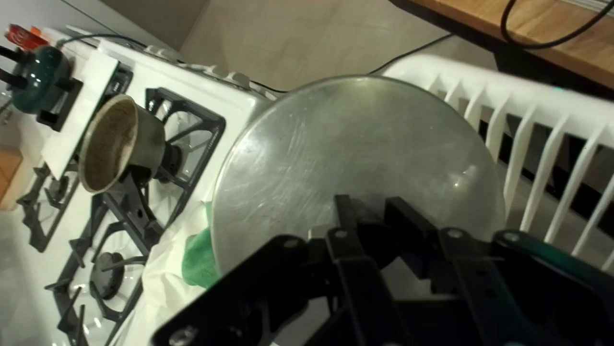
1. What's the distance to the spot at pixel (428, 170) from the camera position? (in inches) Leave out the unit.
6.9
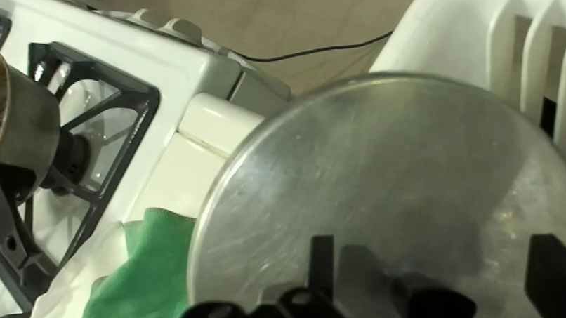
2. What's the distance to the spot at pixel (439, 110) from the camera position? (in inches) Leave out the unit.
7.0
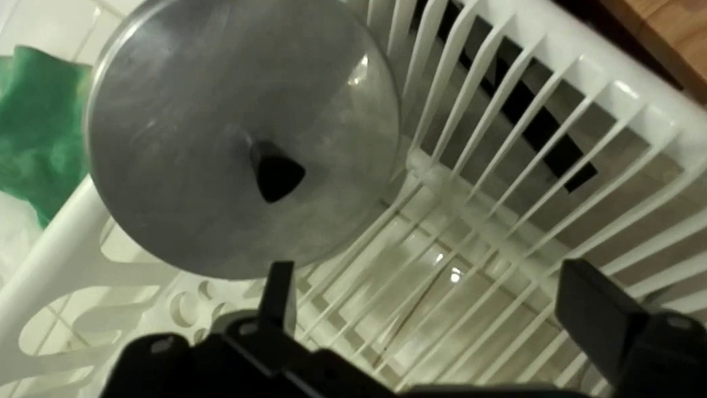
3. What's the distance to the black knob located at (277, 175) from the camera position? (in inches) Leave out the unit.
8.2
